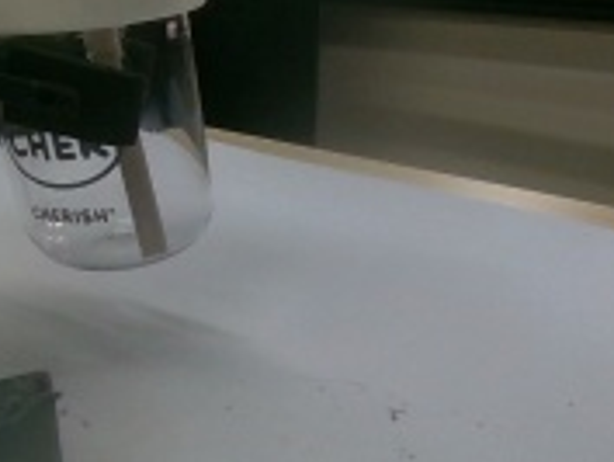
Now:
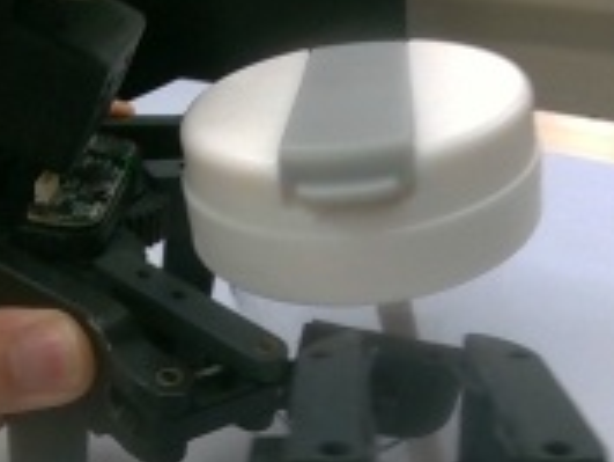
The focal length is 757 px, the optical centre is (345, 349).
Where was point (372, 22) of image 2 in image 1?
[285, 113]
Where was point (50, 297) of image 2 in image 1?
moved
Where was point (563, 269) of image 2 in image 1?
[394, 252]
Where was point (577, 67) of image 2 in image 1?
[467, 172]
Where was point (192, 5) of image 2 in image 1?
hidden
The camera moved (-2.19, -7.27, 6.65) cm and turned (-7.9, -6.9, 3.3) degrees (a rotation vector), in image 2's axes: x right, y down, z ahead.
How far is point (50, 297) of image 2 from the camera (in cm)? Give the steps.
Same point in image 1: it moved, so can't triangulate
Estimated depth ≈ 14.4 cm
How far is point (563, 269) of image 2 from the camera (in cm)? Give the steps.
Same point in image 1: (394, 252)
Lens distortion: small
Corrected for the turn = (394, 252) rotated by (7.9, 6.9, -3.3) degrees = (480, 135)
Shift in y = 135 - 269 = -134 px
Pixels from centre = 135 - 349 = -214 px
Depth = (focal length × move down - pixels from centre × move ahead) / shift = (757 × (-7.27) - (-214) × 6.65) / (-134) = (-5503.39 - (-1423.1)) / (-134) = -4080.29 / (-134) = 30.4 cm
